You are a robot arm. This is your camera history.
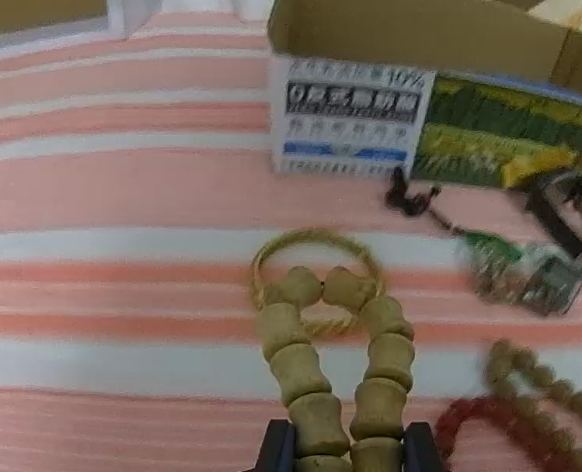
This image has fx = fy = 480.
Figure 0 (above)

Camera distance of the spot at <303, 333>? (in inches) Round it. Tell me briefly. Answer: Maybe 5 inches.
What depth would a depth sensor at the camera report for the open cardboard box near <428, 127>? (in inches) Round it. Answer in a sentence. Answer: I'd say 11 inches.
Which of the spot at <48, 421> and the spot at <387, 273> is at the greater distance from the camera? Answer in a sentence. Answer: I think the spot at <387, 273>.
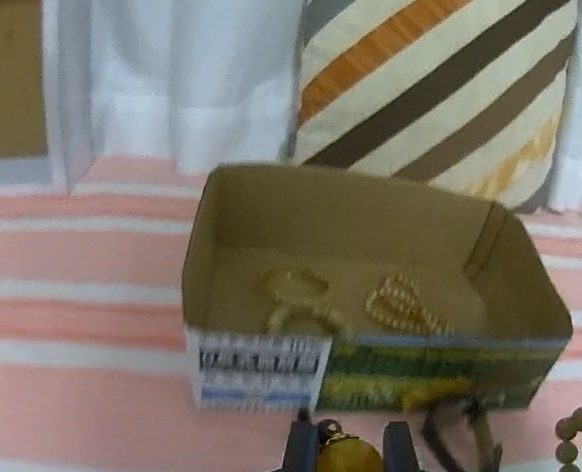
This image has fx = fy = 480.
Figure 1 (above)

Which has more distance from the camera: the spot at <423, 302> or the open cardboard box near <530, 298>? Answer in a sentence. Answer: The farther one is the spot at <423, 302>.
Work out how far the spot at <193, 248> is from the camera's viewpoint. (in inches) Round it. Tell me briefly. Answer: Approximately 14 inches.
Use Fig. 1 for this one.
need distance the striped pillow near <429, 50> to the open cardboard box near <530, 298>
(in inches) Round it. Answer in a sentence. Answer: The distance is about 13 inches.
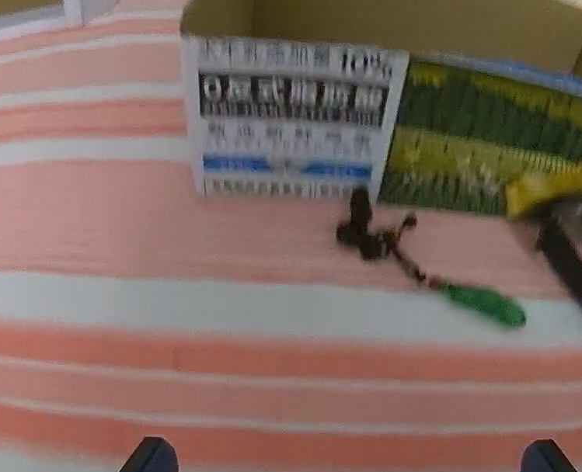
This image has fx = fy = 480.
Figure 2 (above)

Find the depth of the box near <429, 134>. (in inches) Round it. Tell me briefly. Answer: Looks like 8 inches.
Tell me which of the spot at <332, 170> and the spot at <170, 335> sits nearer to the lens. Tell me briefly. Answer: The spot at <170, 335>, I think.
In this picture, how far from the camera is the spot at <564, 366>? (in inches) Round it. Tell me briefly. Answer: About 6 inches from the camera.
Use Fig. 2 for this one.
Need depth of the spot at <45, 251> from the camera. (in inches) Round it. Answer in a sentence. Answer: I'd say 8 inches.
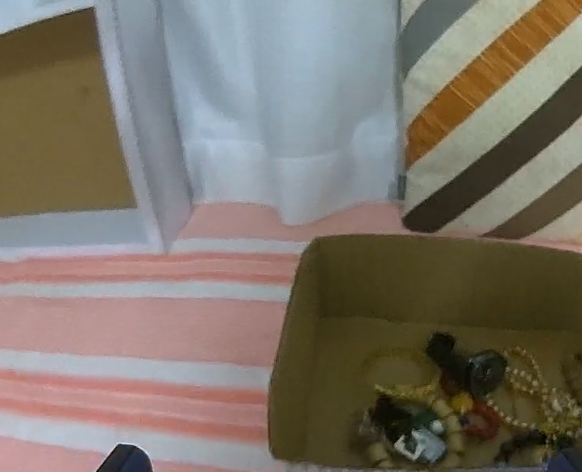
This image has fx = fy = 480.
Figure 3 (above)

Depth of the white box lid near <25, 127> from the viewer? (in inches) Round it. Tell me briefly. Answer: Roughly 24 inches from the viewpoint.
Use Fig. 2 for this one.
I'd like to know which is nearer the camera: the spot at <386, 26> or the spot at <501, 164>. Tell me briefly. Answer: Should be the spot at <501, 164>.
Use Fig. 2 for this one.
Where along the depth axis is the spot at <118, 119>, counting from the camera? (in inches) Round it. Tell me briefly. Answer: Somewhere near 11 inches.
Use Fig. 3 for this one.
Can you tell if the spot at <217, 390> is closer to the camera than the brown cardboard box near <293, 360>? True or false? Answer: False.
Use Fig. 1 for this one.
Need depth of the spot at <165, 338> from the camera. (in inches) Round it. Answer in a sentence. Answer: The spot at <165, 338> sits about 15 inches away.
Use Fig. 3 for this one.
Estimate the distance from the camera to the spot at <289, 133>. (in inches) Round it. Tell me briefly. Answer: Estimated at 21 inches.
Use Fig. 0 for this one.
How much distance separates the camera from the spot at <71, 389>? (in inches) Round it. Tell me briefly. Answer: About 7 inches.
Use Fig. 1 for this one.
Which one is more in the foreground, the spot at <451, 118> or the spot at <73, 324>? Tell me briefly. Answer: Going with the spot at <73, 324>.
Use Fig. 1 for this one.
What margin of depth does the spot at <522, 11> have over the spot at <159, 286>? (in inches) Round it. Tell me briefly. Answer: by 5 inches
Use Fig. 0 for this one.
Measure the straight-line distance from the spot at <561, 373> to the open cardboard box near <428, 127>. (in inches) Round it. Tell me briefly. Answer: Close to 6 inches.
